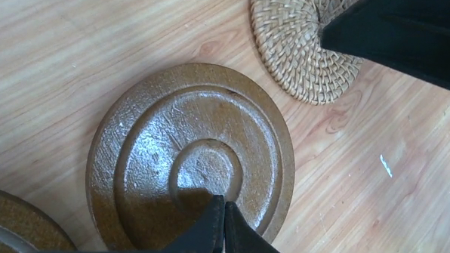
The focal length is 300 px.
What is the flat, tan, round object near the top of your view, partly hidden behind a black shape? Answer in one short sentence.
It is a round woven mat.
How far to the left or right of where the gripper is pointing is the dark brown ringed coaster at [190, 145]? Reply in plain English.
The side-to-side move that centers the gripper on the dark brown ringed coaster at [190, 145] is 1.6 cm left.
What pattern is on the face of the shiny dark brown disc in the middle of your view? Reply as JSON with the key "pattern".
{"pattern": "concentric rings"}
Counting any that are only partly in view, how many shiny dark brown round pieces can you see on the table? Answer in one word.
Two
